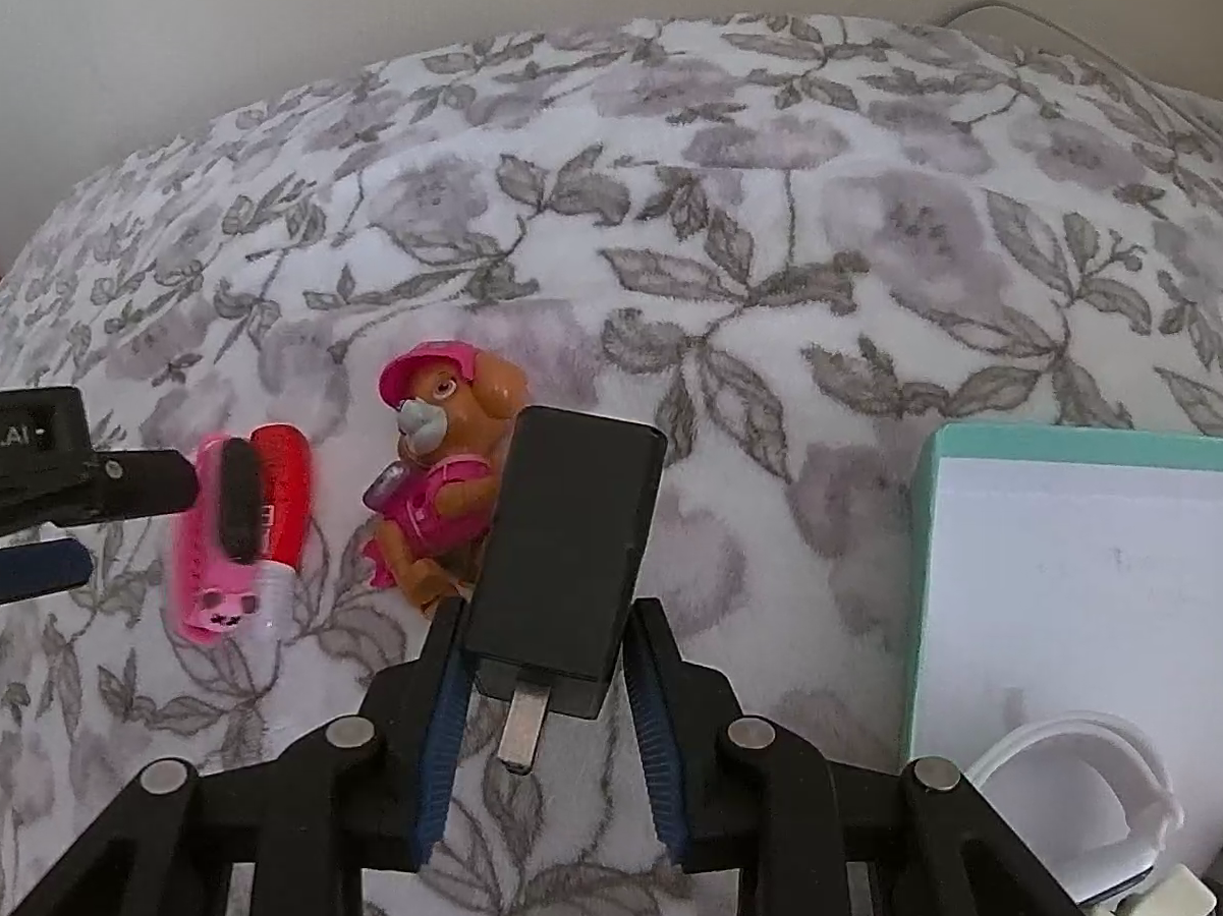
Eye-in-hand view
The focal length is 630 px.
Input: Suppose the red-capped tube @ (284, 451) stays put and the black plug adapter gets nudged away from it. Seen from the camera, does the black plug adapter slide left or right?
Output: right
Input: If the two objects switched spots, which would shift right in the camera's view, the black plug adapter or the red-capped tube?
Output: the red-capped tube
Input: If the rule is 'grab the black plug adapter unless it is closer to the camera than the toy pup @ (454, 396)', should the black plug adapter be grabbed?
Output: no
Input: If a depth image from this camera shows near things brighter, would the black plug adapter appear brighter than the toy pup?
Output: yes
Input: If objects were handed over in order from the top of the image to the bottom, which of the black plug adapter or the toy pup would be handed over first?
Output: the toy pup
